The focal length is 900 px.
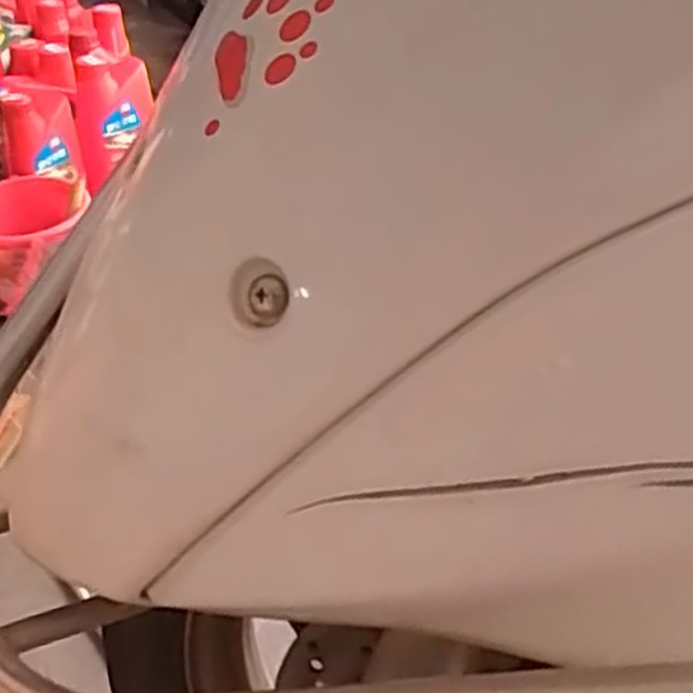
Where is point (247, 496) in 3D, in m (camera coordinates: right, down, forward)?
(-0.027, 0.039, 0.246)

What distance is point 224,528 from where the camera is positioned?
0.819ft

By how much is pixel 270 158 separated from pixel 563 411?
3.85 inches

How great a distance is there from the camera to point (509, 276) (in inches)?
8.49

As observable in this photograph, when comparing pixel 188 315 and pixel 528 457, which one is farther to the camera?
pixel 188 315

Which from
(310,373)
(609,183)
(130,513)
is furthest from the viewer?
(130,513)

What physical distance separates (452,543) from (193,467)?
0.071 metres

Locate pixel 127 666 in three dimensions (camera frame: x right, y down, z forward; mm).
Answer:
(-168, 241, 708)

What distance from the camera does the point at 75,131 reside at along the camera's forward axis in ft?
3.970

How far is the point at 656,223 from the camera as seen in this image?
0.675 feet

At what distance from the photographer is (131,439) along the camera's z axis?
25.9 cm

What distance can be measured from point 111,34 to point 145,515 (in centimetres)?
120.0

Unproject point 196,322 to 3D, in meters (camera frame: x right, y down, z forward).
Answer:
(-0.041, -0.007, 0.246)

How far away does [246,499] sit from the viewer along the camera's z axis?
247mm

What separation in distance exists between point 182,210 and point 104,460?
3.04 inches

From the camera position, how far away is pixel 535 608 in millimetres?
242

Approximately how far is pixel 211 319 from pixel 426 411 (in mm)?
62

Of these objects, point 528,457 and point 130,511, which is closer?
point 528,457

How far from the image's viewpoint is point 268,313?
0.788ft

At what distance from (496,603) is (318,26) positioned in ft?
0.504

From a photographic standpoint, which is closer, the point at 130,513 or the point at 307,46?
the point at 307,46

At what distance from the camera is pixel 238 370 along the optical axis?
9.44 inches

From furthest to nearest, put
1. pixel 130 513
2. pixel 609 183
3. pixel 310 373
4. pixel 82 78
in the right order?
pixel 82 78 > pixel 130 513 > pixel 310 373 > pixel 609 183
